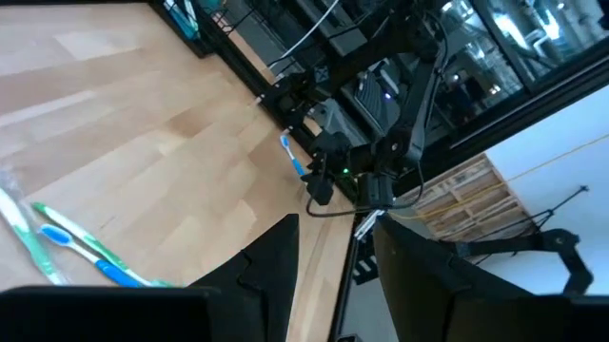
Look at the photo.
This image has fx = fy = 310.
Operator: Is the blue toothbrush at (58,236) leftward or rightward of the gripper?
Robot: left
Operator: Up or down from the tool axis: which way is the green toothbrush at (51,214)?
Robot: down
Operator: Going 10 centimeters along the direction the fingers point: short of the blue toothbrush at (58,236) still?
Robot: yes
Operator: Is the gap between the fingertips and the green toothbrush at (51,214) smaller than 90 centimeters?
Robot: yes
